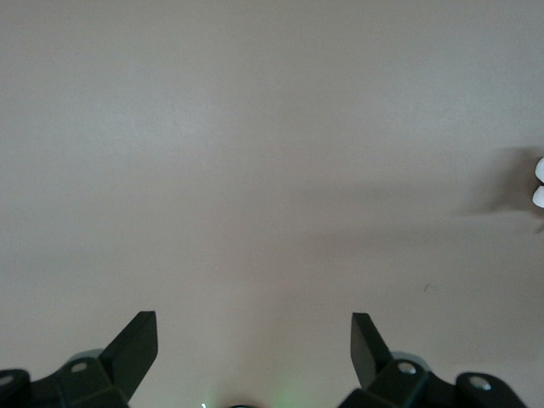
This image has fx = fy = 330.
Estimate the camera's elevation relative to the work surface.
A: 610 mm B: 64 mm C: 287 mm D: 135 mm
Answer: A
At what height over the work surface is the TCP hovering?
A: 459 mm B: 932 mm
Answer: A
